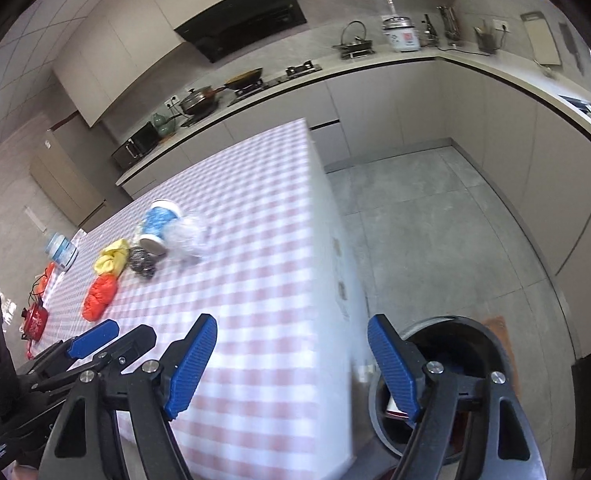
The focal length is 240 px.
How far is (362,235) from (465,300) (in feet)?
2.283

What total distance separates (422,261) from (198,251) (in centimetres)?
113.8

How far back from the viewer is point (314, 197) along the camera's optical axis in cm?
35.5

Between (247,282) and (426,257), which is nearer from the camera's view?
(247,282)

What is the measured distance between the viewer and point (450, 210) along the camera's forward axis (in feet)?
4.093

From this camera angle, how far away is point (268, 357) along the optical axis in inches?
7.62

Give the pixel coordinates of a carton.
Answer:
[395,411]

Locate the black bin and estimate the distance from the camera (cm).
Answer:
(450, 319), 31.2 cm

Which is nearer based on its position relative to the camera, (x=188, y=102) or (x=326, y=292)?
(x=326, y=292)

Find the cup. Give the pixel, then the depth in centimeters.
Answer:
(157, 228), 36.4 centimeters

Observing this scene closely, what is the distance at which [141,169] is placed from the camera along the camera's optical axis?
1.834m

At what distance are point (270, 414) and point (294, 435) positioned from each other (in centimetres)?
2.7

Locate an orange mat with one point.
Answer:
(496, 328)

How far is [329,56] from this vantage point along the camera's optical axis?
1616 mm

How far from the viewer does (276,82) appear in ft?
4.896

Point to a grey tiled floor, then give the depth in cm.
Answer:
(426, 226), 124.8 cm

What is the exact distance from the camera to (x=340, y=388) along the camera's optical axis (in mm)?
255

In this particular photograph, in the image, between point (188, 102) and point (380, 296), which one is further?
point (188, 102)

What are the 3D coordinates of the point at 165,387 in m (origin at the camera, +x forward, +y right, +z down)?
(0.062, -0.044, 0.049)

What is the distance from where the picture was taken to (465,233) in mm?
1108

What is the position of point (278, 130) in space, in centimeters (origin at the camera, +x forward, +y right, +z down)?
(55.5, -4.0, -27.3)

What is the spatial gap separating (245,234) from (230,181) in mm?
185
